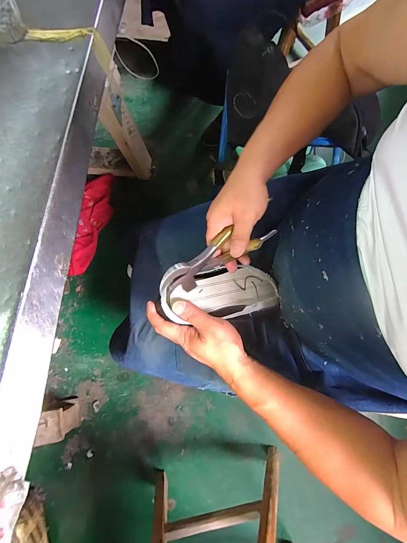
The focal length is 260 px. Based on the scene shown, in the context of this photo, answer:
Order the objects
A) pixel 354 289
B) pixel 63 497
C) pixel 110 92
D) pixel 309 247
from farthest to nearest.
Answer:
pixel 63 497 → pixel 110 92 → pixel 309 247 → pixel 354 289

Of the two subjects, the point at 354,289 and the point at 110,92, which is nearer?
the point at 354,289

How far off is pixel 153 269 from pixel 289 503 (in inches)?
37.16

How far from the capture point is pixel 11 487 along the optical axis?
33.6 centimetres

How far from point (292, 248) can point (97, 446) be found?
101.6 centimetres

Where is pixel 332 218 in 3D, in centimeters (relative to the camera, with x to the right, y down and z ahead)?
(16.0, -6.6, 30.6)

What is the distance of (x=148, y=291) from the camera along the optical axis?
0.527m

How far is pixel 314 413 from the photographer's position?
309 mm

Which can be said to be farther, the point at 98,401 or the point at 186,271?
the point at 98,401

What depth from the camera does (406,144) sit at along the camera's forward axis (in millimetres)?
227

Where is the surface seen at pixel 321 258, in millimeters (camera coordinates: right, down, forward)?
(148, -17, 313)

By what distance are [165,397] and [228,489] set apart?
1.159ft

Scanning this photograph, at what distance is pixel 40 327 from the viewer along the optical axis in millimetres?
363

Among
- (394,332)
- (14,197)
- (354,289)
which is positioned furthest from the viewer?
(14,197)

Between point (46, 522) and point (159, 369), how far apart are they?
919 mm

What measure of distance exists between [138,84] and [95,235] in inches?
29.68

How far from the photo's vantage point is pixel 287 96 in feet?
1.038

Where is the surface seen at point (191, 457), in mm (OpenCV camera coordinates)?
(-35, 631, 939)

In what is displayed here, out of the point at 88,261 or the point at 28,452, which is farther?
the point at 88,261

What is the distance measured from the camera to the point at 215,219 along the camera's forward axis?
0.337 m

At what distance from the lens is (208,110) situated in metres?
1.104

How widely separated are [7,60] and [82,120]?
6.42 inches

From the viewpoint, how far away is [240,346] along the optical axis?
334 mm
